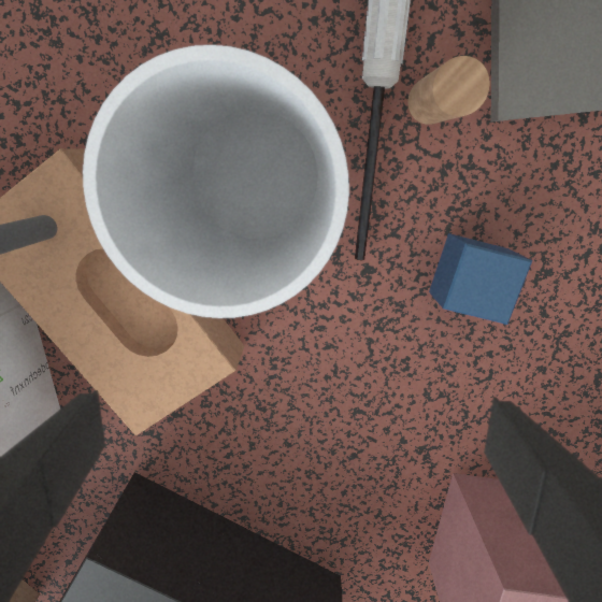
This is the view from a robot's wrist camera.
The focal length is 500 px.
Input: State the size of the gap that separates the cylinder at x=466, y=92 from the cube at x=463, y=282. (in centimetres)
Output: 5.2 centimetres
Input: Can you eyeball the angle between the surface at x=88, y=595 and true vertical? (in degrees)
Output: 90 deg
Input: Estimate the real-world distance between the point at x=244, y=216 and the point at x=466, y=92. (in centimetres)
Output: 11.0 centimetres
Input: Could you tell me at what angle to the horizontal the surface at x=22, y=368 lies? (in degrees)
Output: 90 deg
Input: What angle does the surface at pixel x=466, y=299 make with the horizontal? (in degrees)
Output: 0 deg
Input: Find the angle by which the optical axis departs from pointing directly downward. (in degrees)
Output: 16 deg
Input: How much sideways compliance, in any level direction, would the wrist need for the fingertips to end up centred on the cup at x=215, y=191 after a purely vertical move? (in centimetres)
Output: 5.9 centimetres
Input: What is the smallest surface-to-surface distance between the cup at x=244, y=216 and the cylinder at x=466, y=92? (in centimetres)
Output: 4.1 centimetres
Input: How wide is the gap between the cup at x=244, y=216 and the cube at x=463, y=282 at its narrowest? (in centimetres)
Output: 6.2 centimetres
